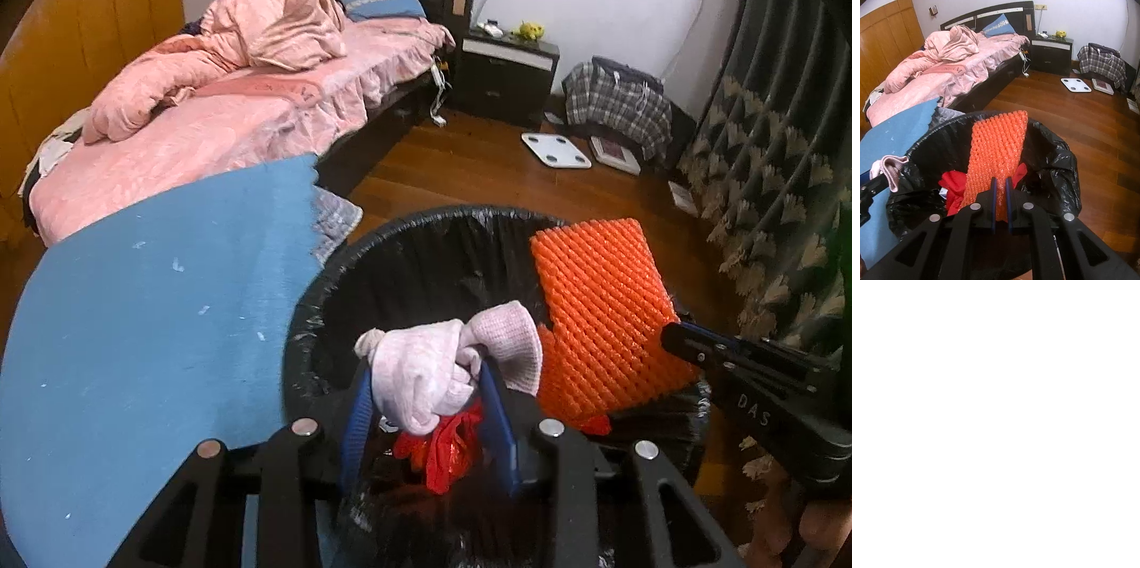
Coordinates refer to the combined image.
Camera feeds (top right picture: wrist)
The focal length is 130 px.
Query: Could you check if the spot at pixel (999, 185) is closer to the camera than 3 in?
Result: no
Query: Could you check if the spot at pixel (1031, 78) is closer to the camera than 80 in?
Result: yes
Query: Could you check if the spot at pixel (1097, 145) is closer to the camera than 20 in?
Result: no
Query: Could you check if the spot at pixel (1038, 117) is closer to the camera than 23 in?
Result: no
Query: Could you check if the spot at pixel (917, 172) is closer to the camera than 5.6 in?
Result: no
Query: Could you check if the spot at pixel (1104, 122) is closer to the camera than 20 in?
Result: no
